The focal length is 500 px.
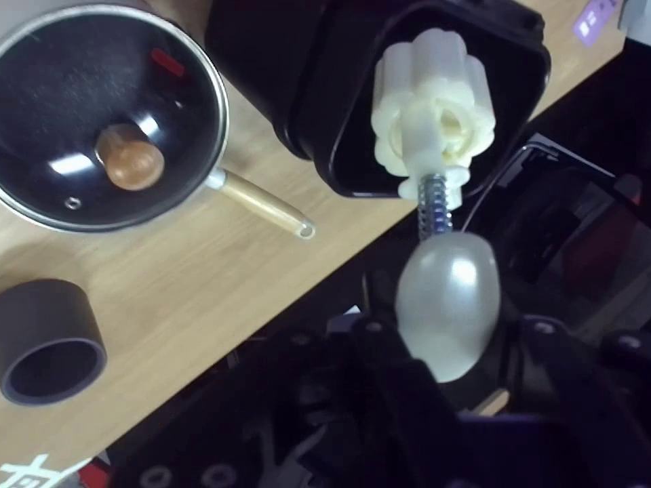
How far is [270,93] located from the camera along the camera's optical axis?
0.33 m

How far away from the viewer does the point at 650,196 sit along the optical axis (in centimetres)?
253.8

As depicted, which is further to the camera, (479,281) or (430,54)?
(430,54)

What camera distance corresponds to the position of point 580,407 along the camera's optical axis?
0.292ft

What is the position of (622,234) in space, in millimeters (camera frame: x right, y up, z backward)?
(874, 27, -1433)

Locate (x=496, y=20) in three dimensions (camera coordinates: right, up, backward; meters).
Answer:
(0.101, 0.132, -0.291)

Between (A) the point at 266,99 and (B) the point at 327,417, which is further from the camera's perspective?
(A) the point at 266,99

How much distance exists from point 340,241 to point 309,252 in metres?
0.05

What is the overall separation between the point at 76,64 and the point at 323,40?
16.8cm

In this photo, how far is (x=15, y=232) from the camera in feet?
1.48

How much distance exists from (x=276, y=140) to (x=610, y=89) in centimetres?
248.2

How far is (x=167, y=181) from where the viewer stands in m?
0.40

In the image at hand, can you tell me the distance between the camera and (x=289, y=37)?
1.020ft

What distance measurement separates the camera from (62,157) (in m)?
0.36

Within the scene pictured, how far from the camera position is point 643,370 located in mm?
110

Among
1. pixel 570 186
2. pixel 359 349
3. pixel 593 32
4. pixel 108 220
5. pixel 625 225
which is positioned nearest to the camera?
pixel 359 349

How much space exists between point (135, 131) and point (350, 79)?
14.7 cm

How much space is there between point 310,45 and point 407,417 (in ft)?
0.83

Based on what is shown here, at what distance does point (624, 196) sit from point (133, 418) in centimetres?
142.0

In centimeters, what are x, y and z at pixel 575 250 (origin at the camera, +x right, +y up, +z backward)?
(78.1, -2.0, -153.0)

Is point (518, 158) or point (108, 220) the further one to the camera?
point (518, 158)

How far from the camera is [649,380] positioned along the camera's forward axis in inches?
4.30

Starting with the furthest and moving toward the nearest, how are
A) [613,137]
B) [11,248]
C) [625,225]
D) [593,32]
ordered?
[613,137]
[625,225]
[593,32]
[11,248]
